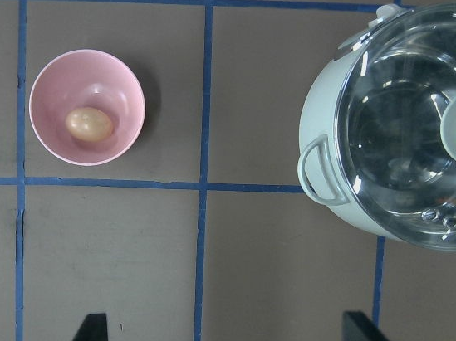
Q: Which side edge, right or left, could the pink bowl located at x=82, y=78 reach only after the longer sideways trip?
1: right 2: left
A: 1
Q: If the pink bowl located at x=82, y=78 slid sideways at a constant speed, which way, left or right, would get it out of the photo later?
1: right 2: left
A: 1
